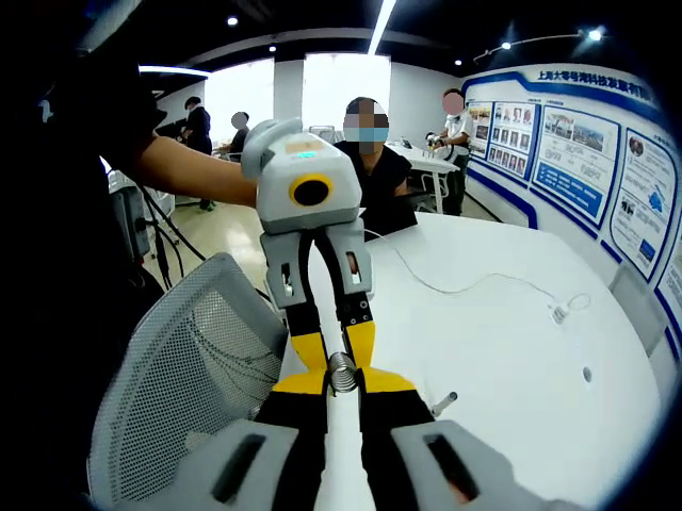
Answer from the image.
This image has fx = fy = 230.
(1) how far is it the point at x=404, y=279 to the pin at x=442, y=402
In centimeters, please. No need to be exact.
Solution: 28 cm
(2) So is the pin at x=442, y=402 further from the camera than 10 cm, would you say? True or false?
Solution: true
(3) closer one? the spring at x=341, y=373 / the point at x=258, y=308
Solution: the spring at x=341, y=373
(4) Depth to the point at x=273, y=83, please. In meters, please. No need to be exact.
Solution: 3.20 m
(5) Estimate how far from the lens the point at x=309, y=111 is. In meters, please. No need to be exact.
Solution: 3.59 m
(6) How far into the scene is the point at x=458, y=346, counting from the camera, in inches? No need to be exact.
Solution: 13 in
